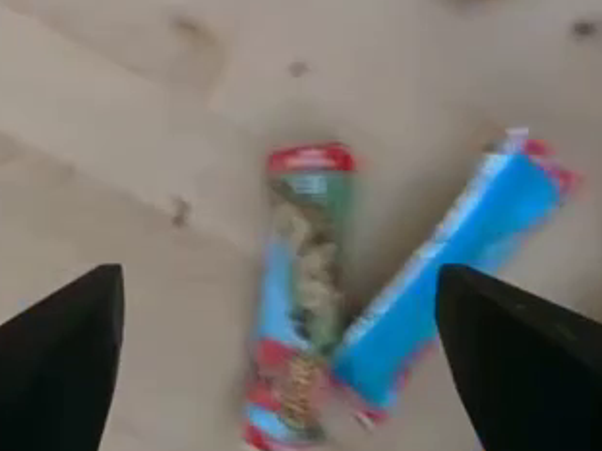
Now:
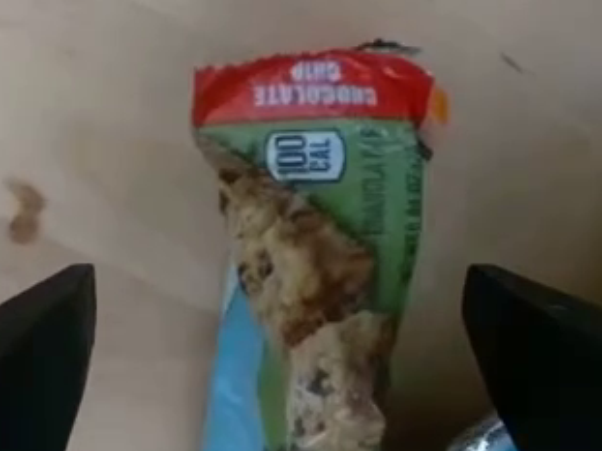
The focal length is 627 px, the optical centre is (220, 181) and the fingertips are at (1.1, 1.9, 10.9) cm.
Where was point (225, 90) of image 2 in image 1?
[277, 160]
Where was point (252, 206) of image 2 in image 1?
[286, 204]
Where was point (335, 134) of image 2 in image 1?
[319, 176]
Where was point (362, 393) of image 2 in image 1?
[329, 280]
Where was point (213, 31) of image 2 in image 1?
[270, 137]
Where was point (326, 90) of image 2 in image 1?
[316, 159]
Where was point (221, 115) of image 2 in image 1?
[278, 167]
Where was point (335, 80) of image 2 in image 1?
[320, 155]
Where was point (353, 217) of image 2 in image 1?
[325, 206]
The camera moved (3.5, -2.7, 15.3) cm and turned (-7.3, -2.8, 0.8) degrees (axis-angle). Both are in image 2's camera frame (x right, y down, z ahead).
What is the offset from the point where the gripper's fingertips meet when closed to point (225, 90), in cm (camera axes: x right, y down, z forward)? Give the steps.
Same point in image 1: (277, 160)
Lens distortion: small
Corrected for the turn = (277, 160) rotated by (7.3, 2.8, -0.8) degrees = (308, 78)
Disparity in x = 308 - 225 = 83 px
Pixels from centre = 308 - 220 = 88 px
Depth = (focal length · move right - pixels from centre · move ahead) / disparity = (627 · 3.5 - 88 · 15.3) / 83 = (2194.5 - 1346.4) / 83 = 848.1 / 83 = 10.2 cm
Right of the camera = (x - centre x) · depth / focal length = (225 - 220) · 10.2 / 627 = 0.1 cm
Down from the camera = (y - centre y) · depth / focal length = (90 - 181) · 10.2 / 627 = -1.5 cm
Offset = (right, down, depth) - fingertips = (0.1, -1.5, 10.2) - (1.1, 1.9, 10.9) = (-1.0, -3.4, -0.7) cm
Between the fingers? no
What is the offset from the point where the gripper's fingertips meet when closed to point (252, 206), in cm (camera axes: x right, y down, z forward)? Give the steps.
Same point in image 1: (286, 204)
Lens distortion: small
Corrected for the turn = (286, 204) rotated by (7.3, 2.8, -0.8) degrees = (317, 123)
Disparity in y = 123 - 206 = -83 px
Pixels from centre = 123 - 181 = -58 px
Depth = (focal length · move down - pixels from centre · move ahead) / disparity = (627 · (-2.7) - (-58) · 15.3) / (-83) = (-1692.9 - (-887.4)) / (-83) = -805.5 / (-83) = 9.7 cm
Right of the camera = (x - centre x) · depth / focal length = (252 - 220) · 9.7 / 627 = 0.5 cm
Down from the camera = (y - centre y) · depth / focal length = (206 - 181) · 9.7 / 627 = 0.4 cm
Offset = (right, down, depth) - fingertips = (0.5, 0.4, 9.7) - (1.1, 1.9, 10.9) = (-0.6, -1.5, -1.2) cm
Between the fingers? no
